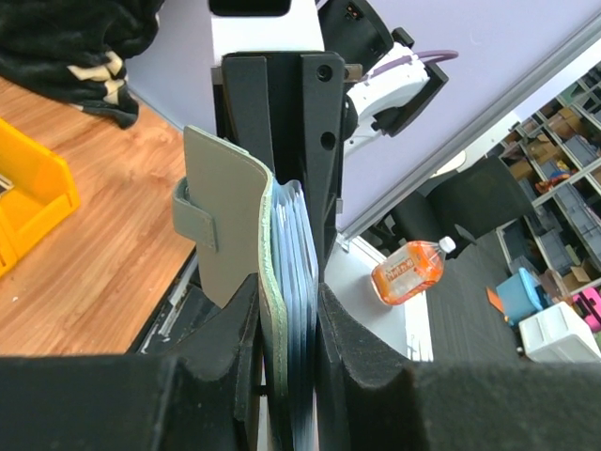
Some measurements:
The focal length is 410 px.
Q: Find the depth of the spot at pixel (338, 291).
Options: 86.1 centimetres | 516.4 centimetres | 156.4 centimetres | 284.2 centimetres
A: 86.1 centimetres
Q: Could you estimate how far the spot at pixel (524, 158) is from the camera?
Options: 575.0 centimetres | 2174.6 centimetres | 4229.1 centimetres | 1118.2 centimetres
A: 575.0 centimetres
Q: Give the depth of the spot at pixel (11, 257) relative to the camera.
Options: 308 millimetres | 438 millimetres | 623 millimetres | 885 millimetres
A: 438 millimetres
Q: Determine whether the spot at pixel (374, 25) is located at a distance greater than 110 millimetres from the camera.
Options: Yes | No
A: Yes
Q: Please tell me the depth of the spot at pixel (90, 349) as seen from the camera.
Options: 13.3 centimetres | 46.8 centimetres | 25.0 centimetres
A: 46.8 centimetres
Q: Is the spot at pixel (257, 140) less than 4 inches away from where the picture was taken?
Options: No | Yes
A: No
